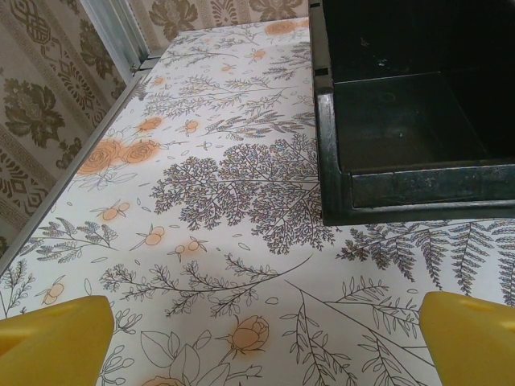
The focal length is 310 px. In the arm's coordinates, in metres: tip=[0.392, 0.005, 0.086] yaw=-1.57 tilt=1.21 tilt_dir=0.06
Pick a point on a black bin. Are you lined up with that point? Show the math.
Black bin: at (414, 75)
Where the gripper would land, going straight down: (290, 370)
Error right in the picture ≈ 0.125 m
Error up in the picture ≈ 0.222 m
Picture right, in the arm's axes = (cos(yaw), sin(yaw)) = (cos(-1.57), sin(-1.57)) = (0.001, -1.000)
Picture up, in the arm's axes = (-sin(yaw), cos(yaw)) = (1.000, 0.001)
Move = error right · picture right + error up · picture up = 0.125 · (0.001, -1.000) + 0.222 · (1.000, 0.001) = (0.222, -0.125) m
New position = tip + move = (0.392, 0.005) + (0.222, -0.125) = (0.614, -0.120) m
Length of the move = √(0.222² + (-0.125)²) = 0.255 m
Lined up (within 0.02 m)? 0.255 ≥ 0.02, so no
